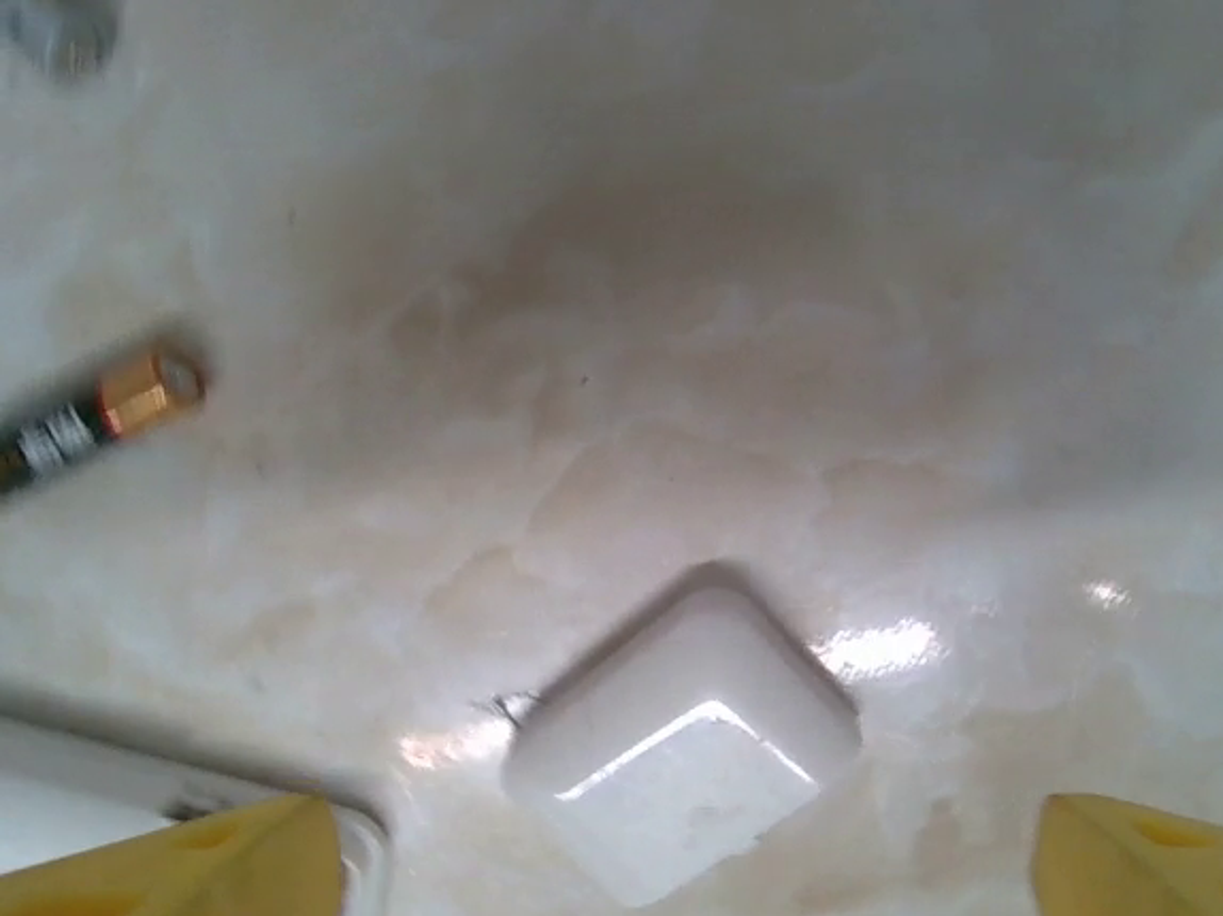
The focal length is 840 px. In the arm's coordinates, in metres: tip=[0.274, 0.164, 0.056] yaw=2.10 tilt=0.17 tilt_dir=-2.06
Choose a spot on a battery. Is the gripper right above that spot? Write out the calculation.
Battery: at (150, 388)
Spot straight below the gripper: (711, 644)
Error right in the picture ≈ -0.082 m
Error up in the picture ≈ 0.043 m
Picture right, in the arm's axes = (cos(yaw), sin(yaw)) = (cos(2.10), sin(2.10)) = (-0.505, 0.863)
Picture up, in the arm's axes = (-sin(yaw), cos(yaw)) = (-0.863, -0.505)
Move = error right × picture right + error up × picture up = -0.082 × (-0.505, 0.863) + 0.043 × (-0.863, -0.505) = (0.004, -0.092) m
Goal = tip + move = (0.274, 0.164) + (0.004, -0.092) = (0.278, 0.072) m
Distance to move = √(0.004² + (-0.092)²) = 0.092 m
Lined up (within 0.02 m)? 0.092 ≥ 0.02, so no
